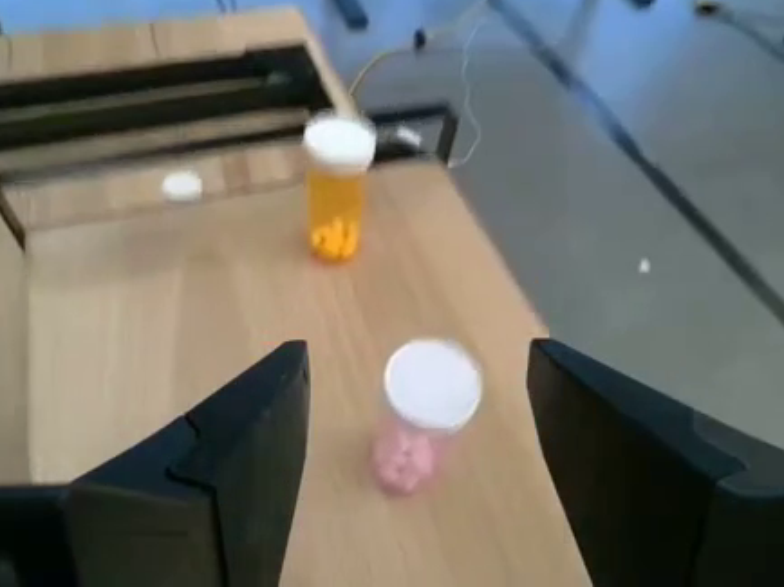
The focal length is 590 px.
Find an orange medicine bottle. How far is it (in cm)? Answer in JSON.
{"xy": [338, 134], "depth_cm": 21.4}
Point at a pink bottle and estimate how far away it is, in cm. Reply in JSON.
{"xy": [430, 369], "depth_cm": 15.7}
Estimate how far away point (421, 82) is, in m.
2.07
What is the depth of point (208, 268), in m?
0.25
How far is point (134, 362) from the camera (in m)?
0.22
